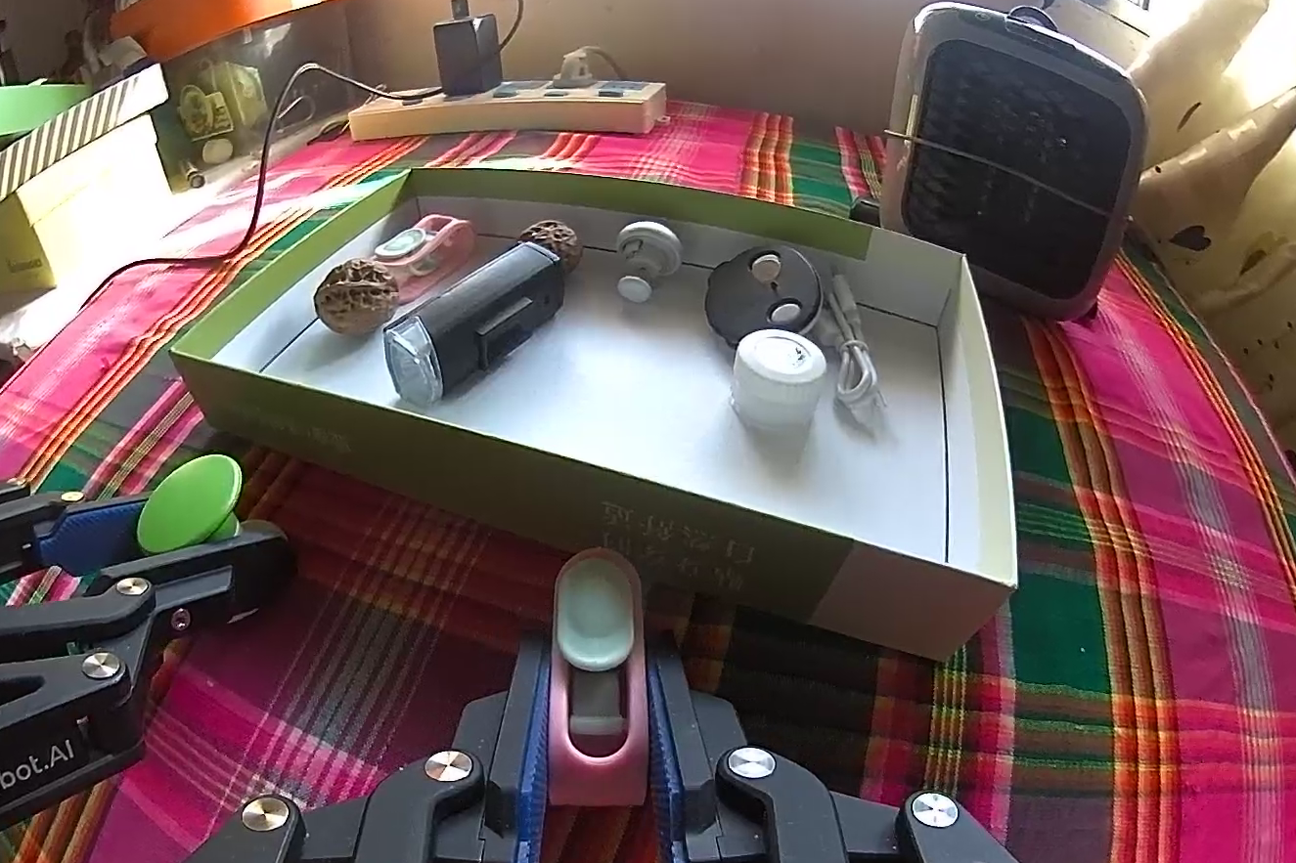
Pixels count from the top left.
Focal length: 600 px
Which direction, right or left, would the green cap at <190, 510> need to go to end up on the other side of the pink clip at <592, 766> as seen by the camera?
right
If you edit the photo so the pink clip and the green cap at <190, 510> trade places, would the green cap at <190, 510> then be on the left or right of the pink clip?
right
Suppose the wrist-camera picture is spun 180 degrees. Of the pink clip or the green cap at <190, 510>, which ends up closer to the image's top?
the pink clip
I want a half-size crop that excludes the part of the plaid cloth at <1081, 722>. Which half do I discard, right or left?
right
If the plaid cloth at <1081, 722> gets towed away from the middle of the image, which side goes first, right or left?
right
